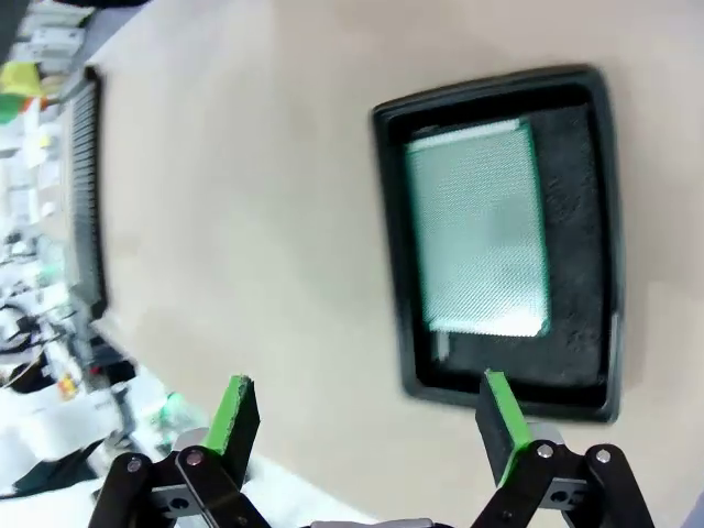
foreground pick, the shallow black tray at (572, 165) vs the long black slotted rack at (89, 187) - the shallow black tray
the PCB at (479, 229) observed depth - 22.3 centimeters
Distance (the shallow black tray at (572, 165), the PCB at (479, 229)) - 6.7 centimeters
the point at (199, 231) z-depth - 41.8 centimeters
